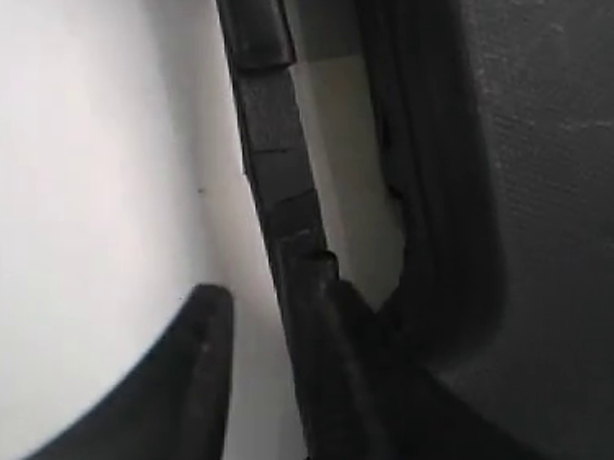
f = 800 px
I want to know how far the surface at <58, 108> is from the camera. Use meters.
0.221 meters
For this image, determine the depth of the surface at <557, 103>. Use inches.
7.3 inches
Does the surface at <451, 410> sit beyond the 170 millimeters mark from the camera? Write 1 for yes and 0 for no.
0
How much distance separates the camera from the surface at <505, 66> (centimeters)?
18.2 centimeters
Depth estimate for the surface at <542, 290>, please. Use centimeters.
19.0 centimeters
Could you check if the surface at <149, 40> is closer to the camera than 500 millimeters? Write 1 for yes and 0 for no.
1
